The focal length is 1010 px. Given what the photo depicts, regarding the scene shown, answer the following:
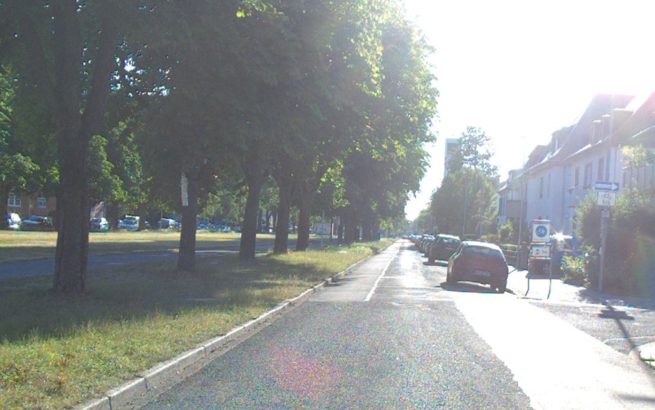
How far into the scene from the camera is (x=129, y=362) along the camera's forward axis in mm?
10366

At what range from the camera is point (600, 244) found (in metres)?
38.6

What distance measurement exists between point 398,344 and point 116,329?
396cm

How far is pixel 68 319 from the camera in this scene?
548 inches

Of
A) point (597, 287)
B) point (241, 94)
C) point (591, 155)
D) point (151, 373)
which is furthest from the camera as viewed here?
point (591, 155)

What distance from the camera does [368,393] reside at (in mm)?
10027

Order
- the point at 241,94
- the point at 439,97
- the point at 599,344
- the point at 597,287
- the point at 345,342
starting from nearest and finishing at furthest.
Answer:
the point at 345,342, the point at 599,344, the point at 241,94, the point at 597,287, the point at 439,97

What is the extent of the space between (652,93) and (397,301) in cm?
3931

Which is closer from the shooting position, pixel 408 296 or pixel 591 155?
pixel 408 296

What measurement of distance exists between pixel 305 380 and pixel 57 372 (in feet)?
9.49

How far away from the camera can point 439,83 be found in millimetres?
41943

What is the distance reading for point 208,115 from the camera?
28.6 meters

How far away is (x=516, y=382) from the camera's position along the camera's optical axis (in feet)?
36.3

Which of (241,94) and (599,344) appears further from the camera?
(241,94)

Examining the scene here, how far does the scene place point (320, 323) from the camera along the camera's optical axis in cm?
1804

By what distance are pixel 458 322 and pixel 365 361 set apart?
19.0 ft

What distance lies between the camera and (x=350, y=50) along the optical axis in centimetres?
2501

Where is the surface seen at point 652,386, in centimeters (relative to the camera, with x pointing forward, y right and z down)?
(1162, 383, 204)

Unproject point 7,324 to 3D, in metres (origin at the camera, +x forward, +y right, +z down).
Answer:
(12.78, -3.98, 1.43)

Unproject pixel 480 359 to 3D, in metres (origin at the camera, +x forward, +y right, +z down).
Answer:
(12.88, 1.98, 1.90)

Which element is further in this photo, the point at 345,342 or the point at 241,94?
the point at 241,94

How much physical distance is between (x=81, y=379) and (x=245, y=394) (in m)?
1.66

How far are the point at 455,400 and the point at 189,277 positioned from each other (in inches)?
661
